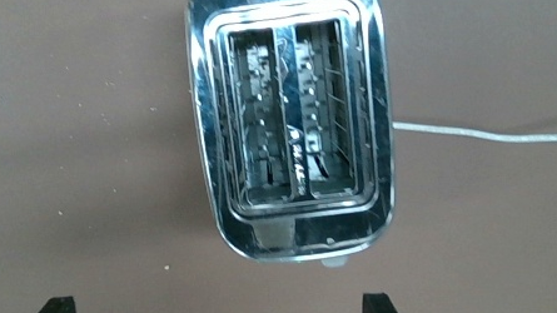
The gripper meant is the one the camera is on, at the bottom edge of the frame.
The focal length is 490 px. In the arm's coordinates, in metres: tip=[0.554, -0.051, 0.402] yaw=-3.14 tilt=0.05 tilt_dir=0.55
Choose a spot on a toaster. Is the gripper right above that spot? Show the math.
Toaster: at (289, 155)
Spot straight below the gripper: (247, 159)
Error right in the picture ≈ 0.034 m
Error up in the picture ≈ 0.004 m
Picture right, in the arm's axes = (cos(yaw), sin(yaw)) = (cos(-3.14), sin(-3.14)) = (-1.000, -0.002)
Picture up, in the arm's axes = (-sin(yaw), cos(yaw)) = (0.002, -1.000)
Move = error right * picture right + error up * picture up = 0.034 * (-1.000, -0.002) + 0.004 * (0.002, -1.000) = (-0.034, -0.004) m
Target = tip + move = (0.554, -0.051) + (-0.034, -0.004) = (0.520, -0.055) m
Distance to move = sqrt((-0.034)^2 + (-0.004)^2) = 0.034 m
Lined up (within 0.02 m)? 0.034 >= 0.02, so no
